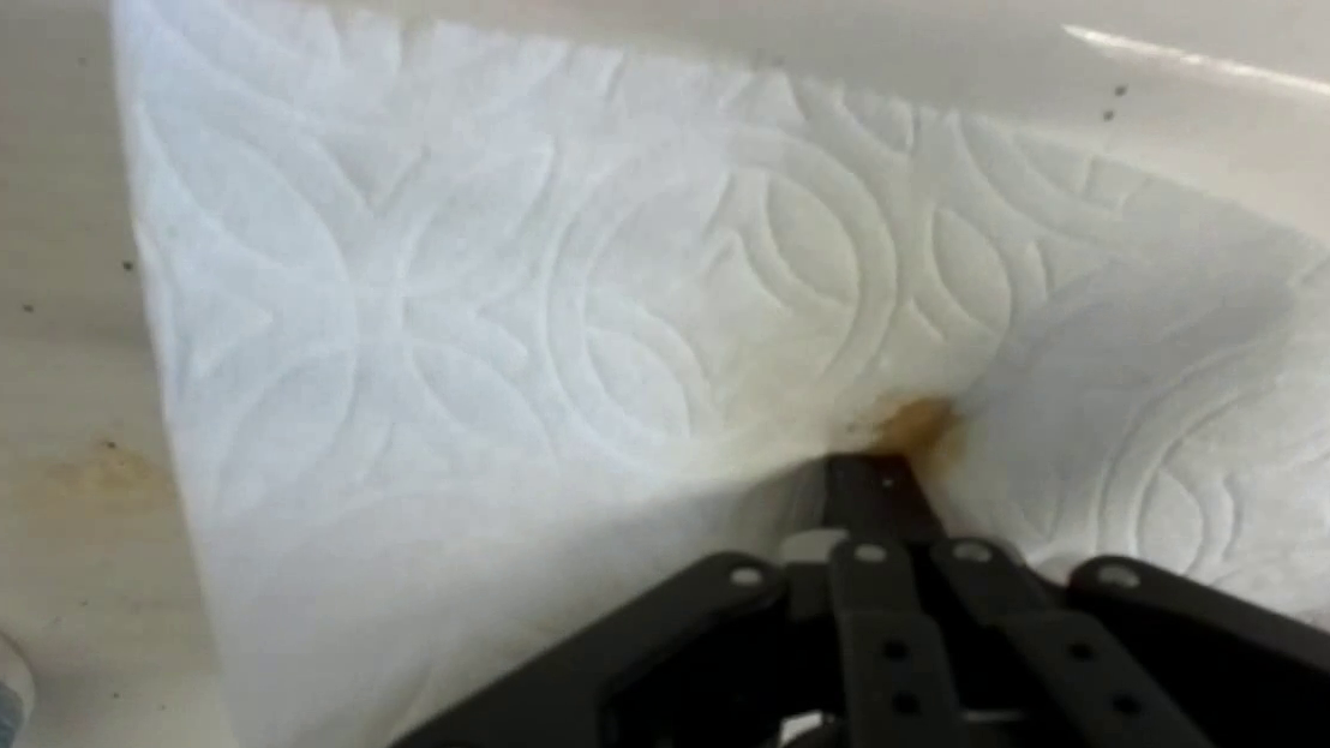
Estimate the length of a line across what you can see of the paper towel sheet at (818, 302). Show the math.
Physical size ≈ 17.1 cm
Edge pixels: (175, 446), (1238, 209)
Size in pixels = √((1238 - 175)² + (446 - 209)²) = 1089 px
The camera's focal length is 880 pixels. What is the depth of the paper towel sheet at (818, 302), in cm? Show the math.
Depth = focal length · physical size / size in pixels = 880 · 17.1 / 1089 = 13.8 cm
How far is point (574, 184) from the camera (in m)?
0.13
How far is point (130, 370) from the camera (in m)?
0.15
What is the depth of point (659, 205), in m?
0.13
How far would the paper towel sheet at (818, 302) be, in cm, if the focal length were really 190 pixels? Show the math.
Depth = focal length · physical size / size in pixels = 190 · 17.1 / 1089 = 3.0 cm
